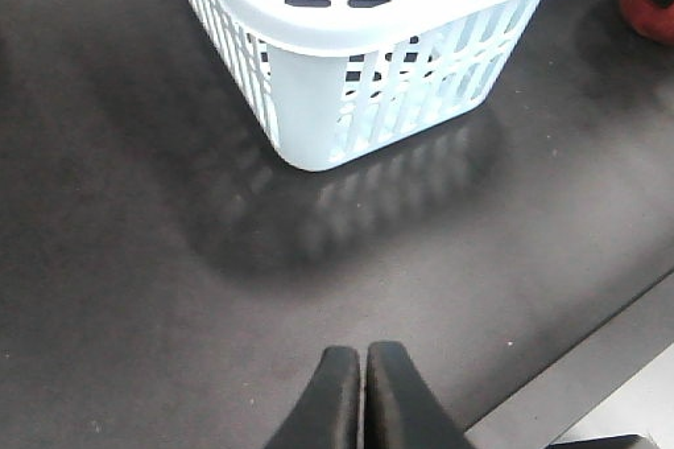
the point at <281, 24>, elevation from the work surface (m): 0.146
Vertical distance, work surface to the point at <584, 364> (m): 0.057
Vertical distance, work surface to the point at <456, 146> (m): 0.000
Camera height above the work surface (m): 0.336
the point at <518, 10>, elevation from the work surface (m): 0.102
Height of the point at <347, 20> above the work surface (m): 0.148
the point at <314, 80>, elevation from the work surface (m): 0.105
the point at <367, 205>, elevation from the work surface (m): 0.000
